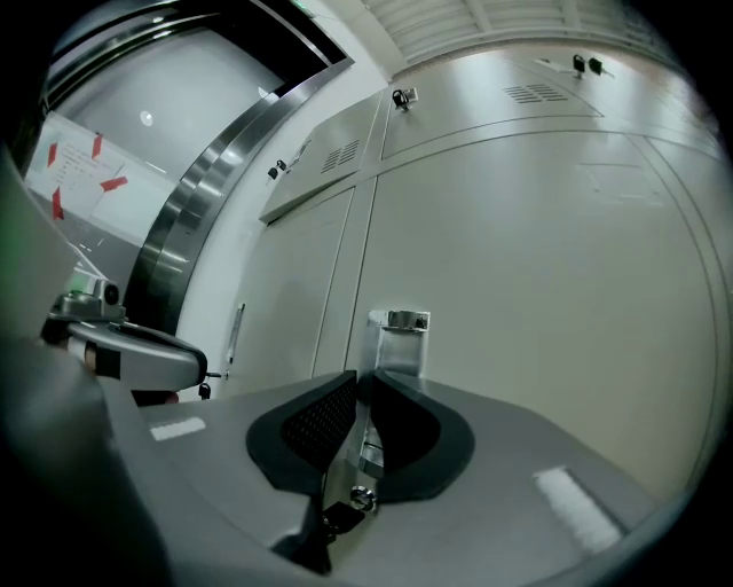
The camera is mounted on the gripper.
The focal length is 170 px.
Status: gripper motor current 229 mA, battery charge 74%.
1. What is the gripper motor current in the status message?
The gripper motor current is 229 mA.
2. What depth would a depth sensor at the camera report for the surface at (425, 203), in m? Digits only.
0.125
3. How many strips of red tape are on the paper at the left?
There are four strips of red tape.
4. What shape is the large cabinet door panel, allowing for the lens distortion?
The door panel is rectangular.
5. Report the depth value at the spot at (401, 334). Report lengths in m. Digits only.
0.110
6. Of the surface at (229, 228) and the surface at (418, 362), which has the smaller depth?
surface at (418, 362)
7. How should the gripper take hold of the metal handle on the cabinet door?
Grip it squarely and pull gently.
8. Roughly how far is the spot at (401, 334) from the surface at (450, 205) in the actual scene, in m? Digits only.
0.098
